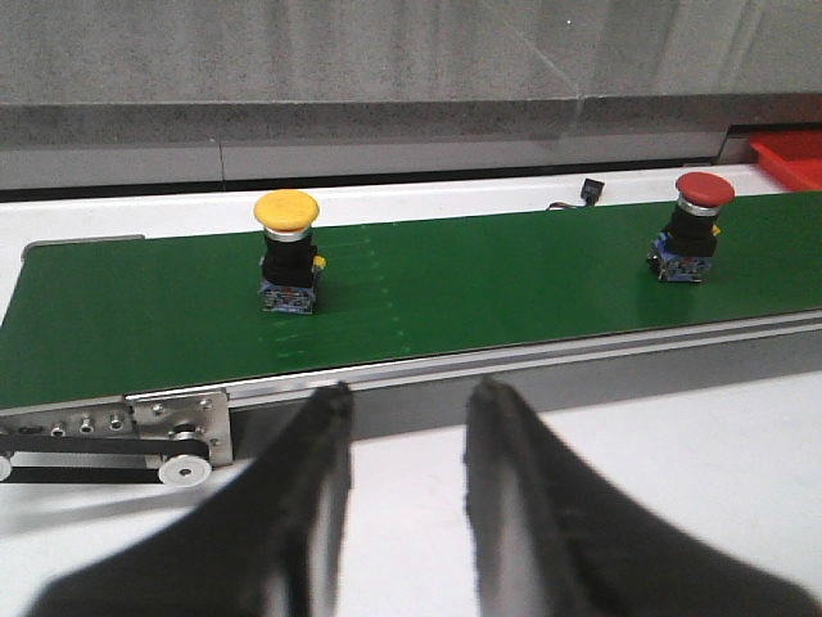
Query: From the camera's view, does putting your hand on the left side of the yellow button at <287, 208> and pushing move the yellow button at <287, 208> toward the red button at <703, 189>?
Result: Yes
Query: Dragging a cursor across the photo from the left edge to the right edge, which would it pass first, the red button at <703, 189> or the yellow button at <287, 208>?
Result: The yellow button
